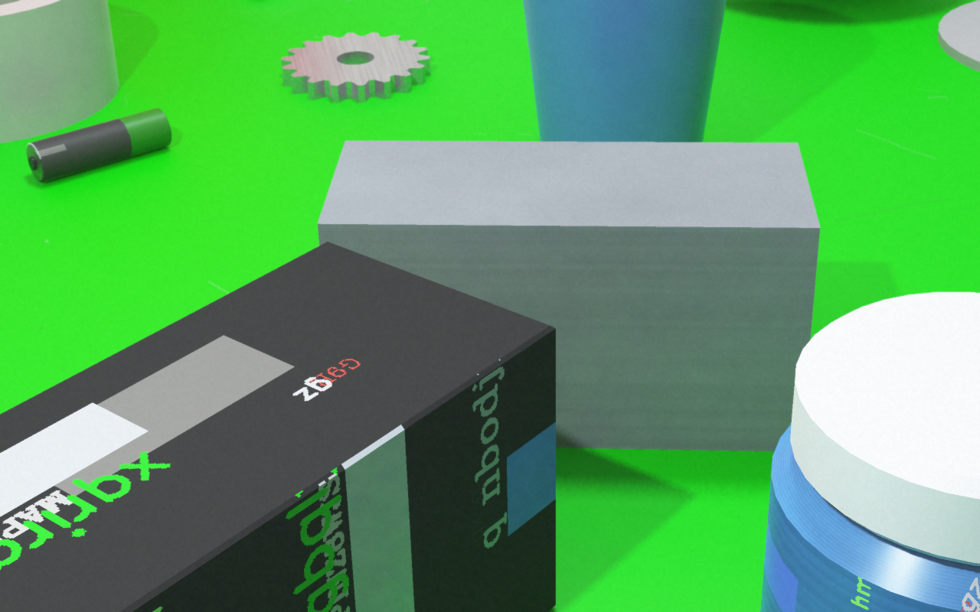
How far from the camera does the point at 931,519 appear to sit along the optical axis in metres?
0.232

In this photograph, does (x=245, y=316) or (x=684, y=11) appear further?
(x=684, y=11)

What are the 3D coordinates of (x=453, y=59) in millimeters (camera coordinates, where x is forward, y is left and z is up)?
(670, 15, 101)

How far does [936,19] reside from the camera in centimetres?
70.0

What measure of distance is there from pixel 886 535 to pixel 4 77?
442 millimetres

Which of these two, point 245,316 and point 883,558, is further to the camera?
point 245,316

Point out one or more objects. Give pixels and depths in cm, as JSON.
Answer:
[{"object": "block", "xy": [613, 268], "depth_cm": 39.6}, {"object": "gear", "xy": [355, 67], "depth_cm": 64.4}]

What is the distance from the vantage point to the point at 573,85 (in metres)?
0.528

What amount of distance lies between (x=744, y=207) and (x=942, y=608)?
177mm

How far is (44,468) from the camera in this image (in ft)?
0.954

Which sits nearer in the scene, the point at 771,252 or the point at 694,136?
the point at 771,252

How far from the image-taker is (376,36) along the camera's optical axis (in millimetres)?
674

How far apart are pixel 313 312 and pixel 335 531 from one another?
0.060 meters

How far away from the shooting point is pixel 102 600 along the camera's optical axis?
0.848 feet

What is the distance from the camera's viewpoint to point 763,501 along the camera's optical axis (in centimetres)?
40.1

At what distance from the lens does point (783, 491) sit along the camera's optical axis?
0.258 metres

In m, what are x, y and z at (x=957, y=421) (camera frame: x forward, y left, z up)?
(0.240, -0.069, -0.017)

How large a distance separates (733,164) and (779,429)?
69 millimetres
